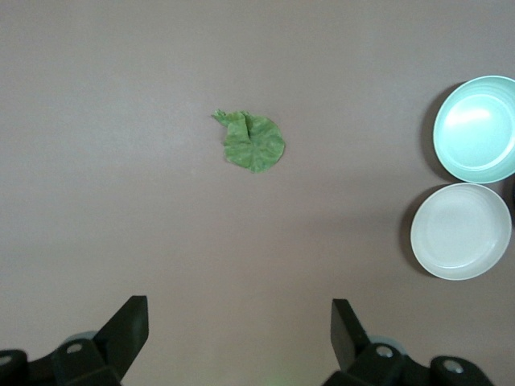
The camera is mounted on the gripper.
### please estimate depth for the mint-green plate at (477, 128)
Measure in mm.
Maybe 596 millimetres.

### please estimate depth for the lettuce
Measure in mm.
Maybe 596 millimetres.

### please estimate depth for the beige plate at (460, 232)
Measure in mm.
Maybe 625 millimetres.

